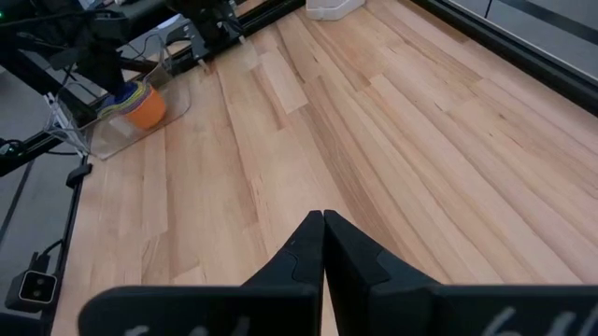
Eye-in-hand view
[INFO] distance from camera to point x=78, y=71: 540 mm.
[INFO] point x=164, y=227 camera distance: 457 mm.
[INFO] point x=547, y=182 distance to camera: 302 mm.
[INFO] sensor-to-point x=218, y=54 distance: 699 mm.
